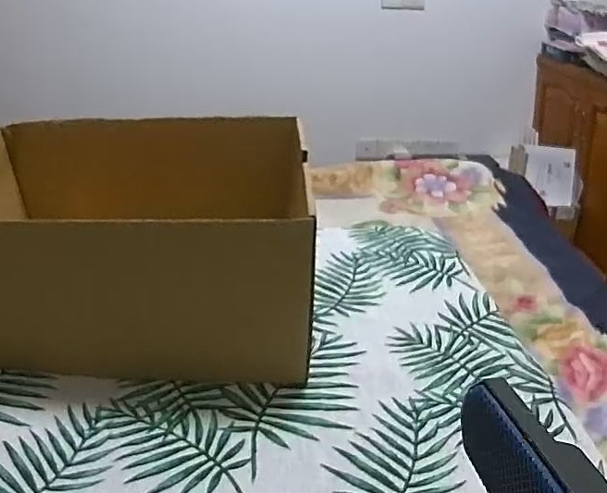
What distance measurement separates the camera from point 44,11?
1890 millimetres

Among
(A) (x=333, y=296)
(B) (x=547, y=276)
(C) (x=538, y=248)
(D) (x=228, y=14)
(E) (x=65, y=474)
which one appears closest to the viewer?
(E) (x=65, y=474)

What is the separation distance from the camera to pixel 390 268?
1.717 feet

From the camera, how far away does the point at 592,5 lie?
197.4 centimetres

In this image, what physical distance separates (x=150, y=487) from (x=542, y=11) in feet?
7.617

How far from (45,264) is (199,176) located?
9.51 inches

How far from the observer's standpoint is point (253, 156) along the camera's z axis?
0.539m

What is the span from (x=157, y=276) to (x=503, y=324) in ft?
0.912

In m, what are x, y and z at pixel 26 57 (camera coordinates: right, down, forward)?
(-1.079, -0.742, 1.964)

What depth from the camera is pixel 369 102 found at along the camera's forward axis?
2183mm

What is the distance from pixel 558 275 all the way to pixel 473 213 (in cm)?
31.0

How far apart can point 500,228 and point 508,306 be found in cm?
32.7

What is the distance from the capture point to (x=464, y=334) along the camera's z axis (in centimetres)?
43.3

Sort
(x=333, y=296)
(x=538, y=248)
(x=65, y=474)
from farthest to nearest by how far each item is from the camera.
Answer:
(x=538, y=248)
(x=333, y=296)
(x=65, y=474)

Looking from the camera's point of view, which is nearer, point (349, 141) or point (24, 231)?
point (24, 231)

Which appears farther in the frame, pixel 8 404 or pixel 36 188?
pixel 36 188

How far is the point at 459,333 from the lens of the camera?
435 mm

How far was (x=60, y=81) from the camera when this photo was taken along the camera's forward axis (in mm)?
2026

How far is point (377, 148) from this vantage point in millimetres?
2266

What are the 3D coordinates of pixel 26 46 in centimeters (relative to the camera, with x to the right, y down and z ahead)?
(-107.2, -78.3, 194.4)

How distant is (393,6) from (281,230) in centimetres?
194.7

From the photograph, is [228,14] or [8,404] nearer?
[8,404]

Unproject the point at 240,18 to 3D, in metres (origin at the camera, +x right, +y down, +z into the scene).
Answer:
(-0.222, -0.844, 1.990)
